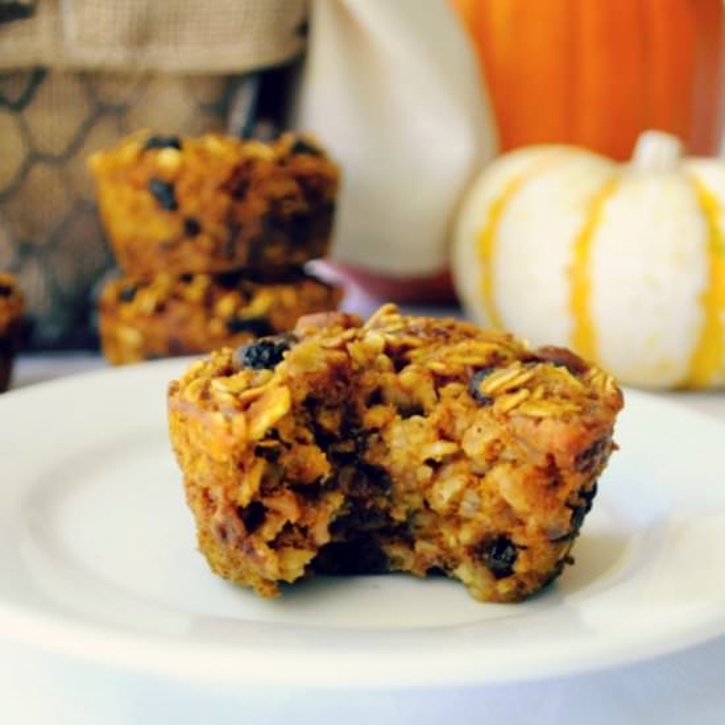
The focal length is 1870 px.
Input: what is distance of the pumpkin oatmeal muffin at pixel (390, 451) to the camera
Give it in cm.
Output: About 32.2 cm
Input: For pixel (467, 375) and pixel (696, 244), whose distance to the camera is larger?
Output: Pixel (696, 244)
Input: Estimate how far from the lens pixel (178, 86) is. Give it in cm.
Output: About 46.3 cm
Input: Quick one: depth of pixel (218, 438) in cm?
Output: About 30.8 cm
